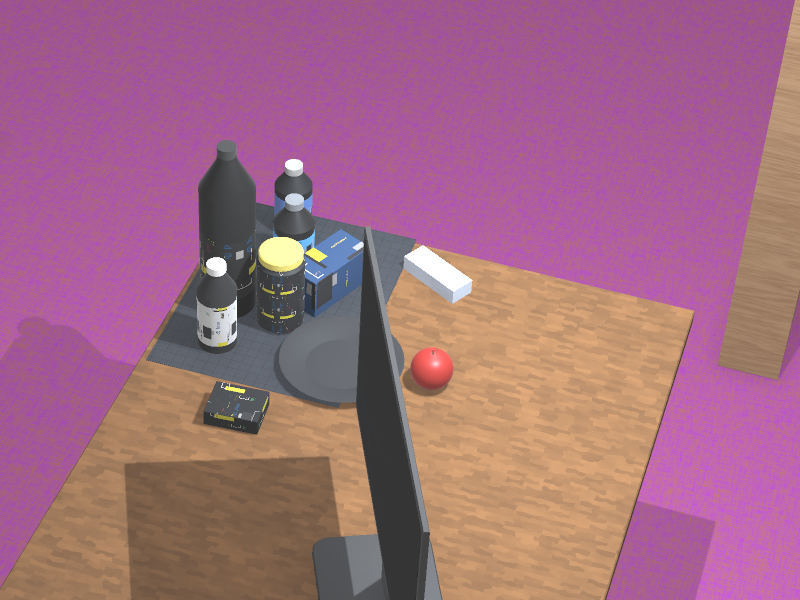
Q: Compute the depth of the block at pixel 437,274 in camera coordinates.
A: 3.28 m.
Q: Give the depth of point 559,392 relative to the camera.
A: 3.12 m.
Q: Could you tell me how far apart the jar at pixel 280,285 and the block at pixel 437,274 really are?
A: 0.29 m.
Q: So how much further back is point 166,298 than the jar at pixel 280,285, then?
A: 1.37 m.
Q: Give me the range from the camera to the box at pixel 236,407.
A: 3.03 m.
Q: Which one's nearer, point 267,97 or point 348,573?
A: Point 348,573.
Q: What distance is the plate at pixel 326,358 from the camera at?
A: 3.15 m.
